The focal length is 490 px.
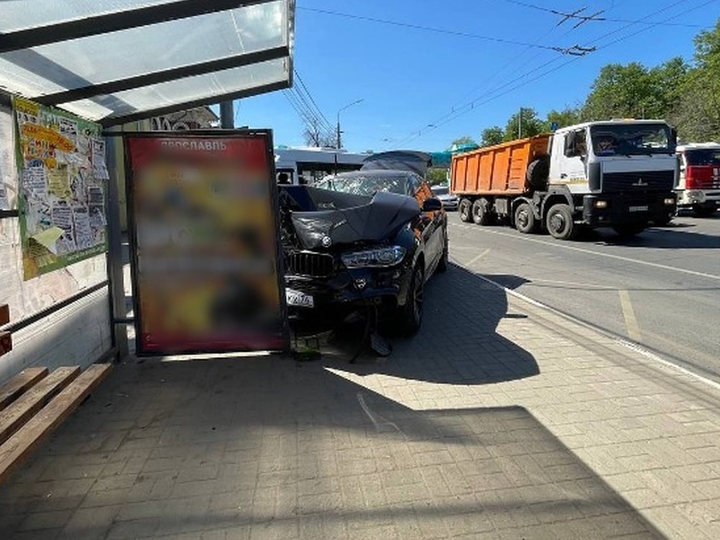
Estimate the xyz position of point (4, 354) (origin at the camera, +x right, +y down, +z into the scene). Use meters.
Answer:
(-2.20, 0.52, 2.95)

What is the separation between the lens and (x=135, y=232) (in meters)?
4.15

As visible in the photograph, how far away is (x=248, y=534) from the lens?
2377 millimetres

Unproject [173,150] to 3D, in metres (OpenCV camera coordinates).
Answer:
(-1.59, -1.02, 4.10)

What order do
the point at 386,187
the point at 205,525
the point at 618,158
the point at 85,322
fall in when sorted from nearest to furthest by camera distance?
the point at 205,525 < the point at 85,322 < the point at 386,187 < the point at 618,158

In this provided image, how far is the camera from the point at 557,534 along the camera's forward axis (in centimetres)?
238

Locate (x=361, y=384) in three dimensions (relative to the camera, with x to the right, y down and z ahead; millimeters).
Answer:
(11, 970, 4178)

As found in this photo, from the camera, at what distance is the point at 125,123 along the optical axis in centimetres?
494

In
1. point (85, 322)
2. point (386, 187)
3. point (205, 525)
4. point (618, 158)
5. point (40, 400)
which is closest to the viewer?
point (205, 525)

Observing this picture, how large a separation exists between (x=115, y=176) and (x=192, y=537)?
11.4 feet

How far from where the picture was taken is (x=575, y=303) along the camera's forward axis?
696 cm

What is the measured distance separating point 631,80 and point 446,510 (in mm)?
76784

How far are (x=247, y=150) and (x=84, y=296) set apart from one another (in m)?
1.92

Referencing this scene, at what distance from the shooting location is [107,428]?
3.41 meters

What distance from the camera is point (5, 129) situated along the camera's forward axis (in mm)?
3222

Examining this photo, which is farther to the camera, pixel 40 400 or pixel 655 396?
pixel 655 396

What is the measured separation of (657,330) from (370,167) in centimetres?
1106

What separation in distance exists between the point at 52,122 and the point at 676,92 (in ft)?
210

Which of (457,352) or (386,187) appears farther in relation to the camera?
(386,187)

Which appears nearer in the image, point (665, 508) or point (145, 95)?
point (665, 508)

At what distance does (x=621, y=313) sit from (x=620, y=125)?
7.67 meters

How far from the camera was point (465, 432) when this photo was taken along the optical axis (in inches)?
132

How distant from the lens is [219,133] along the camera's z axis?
161 inches
